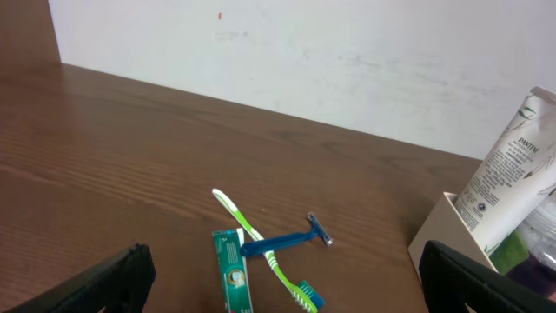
- end effector to the blue razor axial: 5.7 in
- the green toothbrush in-plane end effector correction: 0.8 in right and 6.1 in down
- fingertips → the green toothpaste box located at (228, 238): 8.3 in
- lateral gap from the gripper to the tube: 7.9 in right
- the blue razor side-to-side offset from the gripper axis: 1.0 in left
